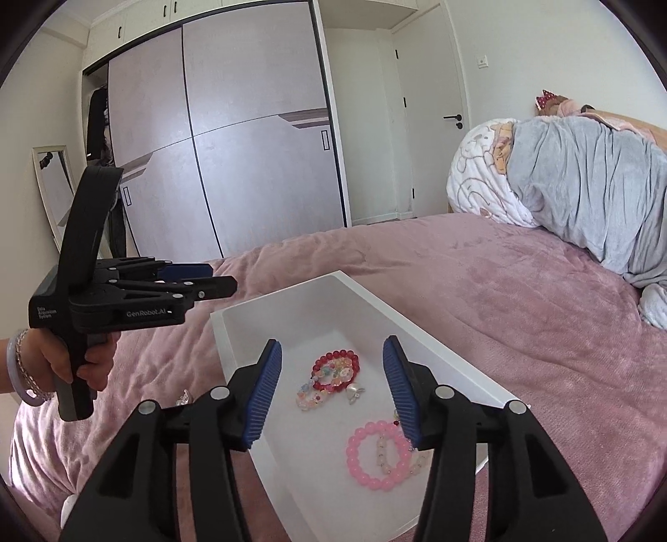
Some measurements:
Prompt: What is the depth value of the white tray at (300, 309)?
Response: 34.7 cm

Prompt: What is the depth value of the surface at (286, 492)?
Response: 11.0 cm

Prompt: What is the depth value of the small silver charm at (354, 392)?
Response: 28.2 cm

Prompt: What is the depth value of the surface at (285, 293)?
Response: 32.7 cm

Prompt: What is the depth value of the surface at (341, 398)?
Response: 28.2 cm

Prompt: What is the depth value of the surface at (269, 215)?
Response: 166.5 cm

